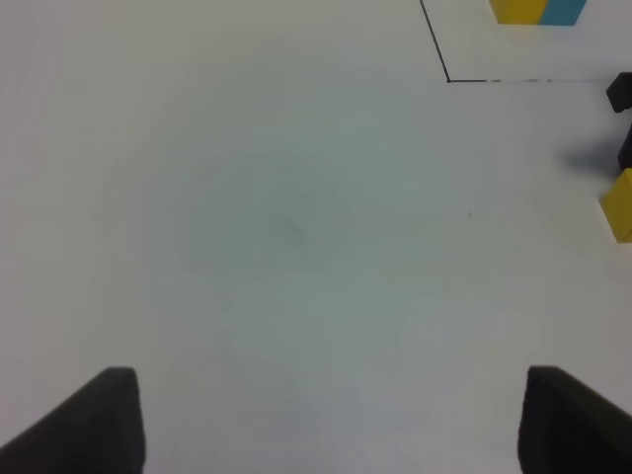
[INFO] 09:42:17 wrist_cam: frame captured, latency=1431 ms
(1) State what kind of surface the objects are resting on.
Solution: A plain, pale grey-white flat surface
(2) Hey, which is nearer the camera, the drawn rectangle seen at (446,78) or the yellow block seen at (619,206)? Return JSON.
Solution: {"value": "yellow block"}
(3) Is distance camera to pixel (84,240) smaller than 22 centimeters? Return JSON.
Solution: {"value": false}
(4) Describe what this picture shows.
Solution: A mostly empty pale surface with thin black lines at the top right, a few yellow, blue and black objects at the top and right edges, and two dark gripper tips in the bottom corners.
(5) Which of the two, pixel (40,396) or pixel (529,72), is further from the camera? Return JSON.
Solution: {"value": "pixel (529,72)"}
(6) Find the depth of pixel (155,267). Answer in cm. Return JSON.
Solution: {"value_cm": 39.8}
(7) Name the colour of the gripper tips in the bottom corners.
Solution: Black
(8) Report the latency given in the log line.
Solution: 1431 ms
